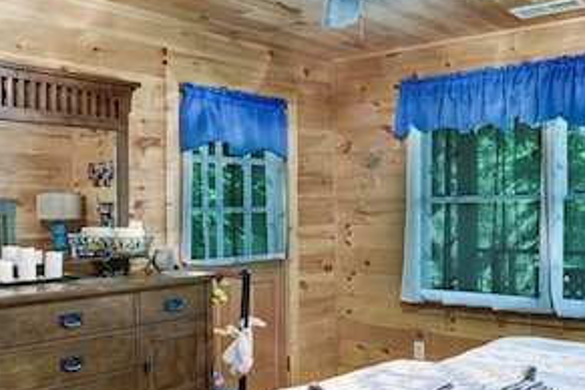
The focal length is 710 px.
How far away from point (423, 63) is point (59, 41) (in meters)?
2.15

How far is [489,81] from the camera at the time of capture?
4112 mm

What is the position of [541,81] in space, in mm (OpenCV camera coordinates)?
(1407, -640, 3894)

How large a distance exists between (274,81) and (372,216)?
1.10 m

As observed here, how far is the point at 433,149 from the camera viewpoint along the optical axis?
450cm

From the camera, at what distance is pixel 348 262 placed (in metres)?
4.91

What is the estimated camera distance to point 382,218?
4.70 meters

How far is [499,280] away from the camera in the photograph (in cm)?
415

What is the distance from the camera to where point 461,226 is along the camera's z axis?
4.34 meters

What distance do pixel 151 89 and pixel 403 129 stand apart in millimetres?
1566

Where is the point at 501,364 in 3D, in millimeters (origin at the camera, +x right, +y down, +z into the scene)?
(743, 603, 2433)

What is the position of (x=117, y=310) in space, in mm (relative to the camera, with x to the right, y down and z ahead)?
(-761, 514, 3226)

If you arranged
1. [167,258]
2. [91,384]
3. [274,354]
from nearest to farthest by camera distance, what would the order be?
1. [91,384]
2. [167,258]
3. [274,354]

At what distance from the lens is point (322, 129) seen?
493cm

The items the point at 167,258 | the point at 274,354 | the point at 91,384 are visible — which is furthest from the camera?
the point at 274,354

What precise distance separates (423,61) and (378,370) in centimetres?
274

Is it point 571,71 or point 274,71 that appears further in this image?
point 274,71

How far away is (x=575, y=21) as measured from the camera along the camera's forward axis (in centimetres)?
382

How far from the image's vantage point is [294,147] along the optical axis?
471 cm

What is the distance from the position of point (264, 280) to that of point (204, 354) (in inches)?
41.3

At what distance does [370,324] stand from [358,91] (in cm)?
159

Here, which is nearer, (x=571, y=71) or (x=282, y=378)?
(x=571, y=71)

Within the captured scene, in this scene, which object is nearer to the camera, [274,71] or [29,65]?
[29,65]
